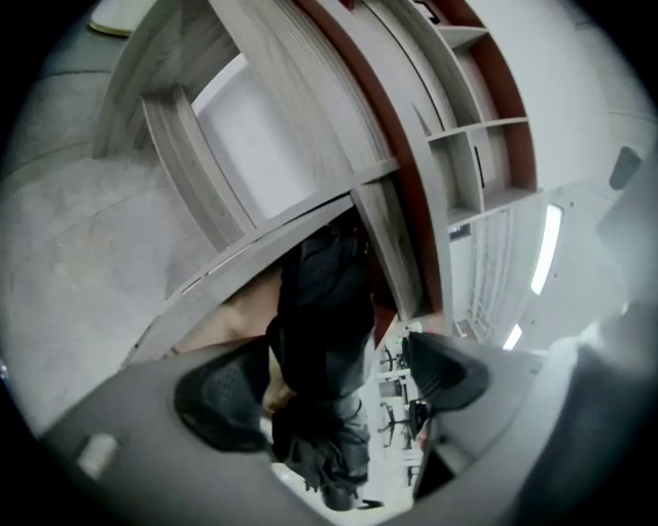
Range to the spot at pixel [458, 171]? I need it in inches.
about 15.3 in
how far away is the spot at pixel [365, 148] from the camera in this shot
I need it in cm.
about 11.9 cm
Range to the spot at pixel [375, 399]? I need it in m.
about 1.671 m
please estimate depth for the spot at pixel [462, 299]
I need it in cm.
about 389.0 cm
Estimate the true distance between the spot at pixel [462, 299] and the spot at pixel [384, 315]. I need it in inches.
about 212.6 in
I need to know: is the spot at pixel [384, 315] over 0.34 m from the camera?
no
